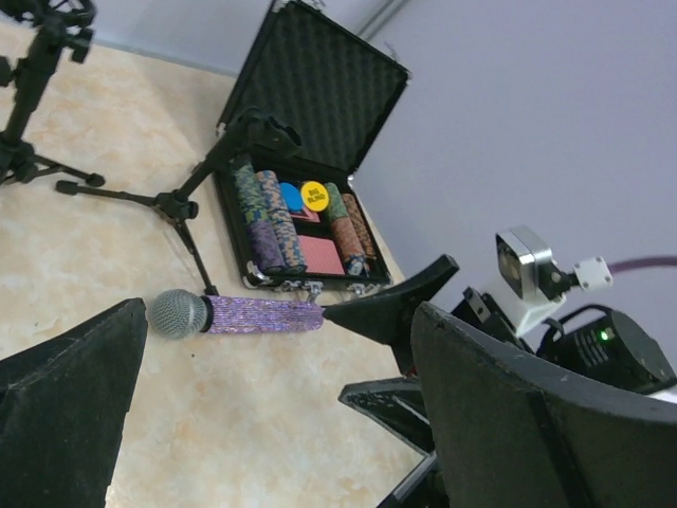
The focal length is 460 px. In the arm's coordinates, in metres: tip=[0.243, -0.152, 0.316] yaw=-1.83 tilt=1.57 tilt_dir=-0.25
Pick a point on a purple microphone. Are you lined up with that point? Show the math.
Purple microphone: pixel (186, 312)
Spot straight below the gripper: (28, 493)
Offset right in the image ≈ 0.082 m
Offset up in the image ≈ 0.166 m
Image right, in the arm's axes = (cos(yaw), sin(yaw)) = (cos(-1.83), sin(-1.83)) = (-0.256, -0.967)
Image up, in the arm's axes = (-sin(yaw), cos(yaw)) = (0.967, -0.256)
Move = offset right × image right + offset up × image up = 0.082 × (-0.256, -0.967) + 0.166 × (0.967, -0.256) = (0.140, -0.122) m
Goal = tip + move = (0.243, -0.152) + (0.140, -0.122) = (0.383, -0.274) m
Distance to move = √(0.140² + (-0.122)²) = 0.186 m
Lined up (within 0.02 m)? 0.186 ≥ 0.02, so no
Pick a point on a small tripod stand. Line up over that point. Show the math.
Small tripod stand: pixel (255, 129)
Spot straight below the gripper: (28, 493)
Offset right in the image ≈ 0.056 m
Offset up in the image ≈ 0.277 m
Image right, in the arm's axes = (cos(yaw), sin(yaw)) = (cos(-1.83), sin(-1.83)) = (-0.256, -0.967)
Image up, in the arm's axes = (-sin(yaw), cos(yaw)) = (0.967, -0.256)
Move = offset right × image right + offset up × image up = 0.056 × (-0.256, -0.967) + 0.277 × (0.967, -0.256) = (0.254, -0.125) m
Goal = tip + move = (0.243, -0.152) + (0.254, -0.125) = (0.497, -0.277) m
Distance to move = √(0.254² + (-0.125)²) = 0.283 m
Lined up before moving (within 0.02 m)? 0.283 ≥ 0.02, so no
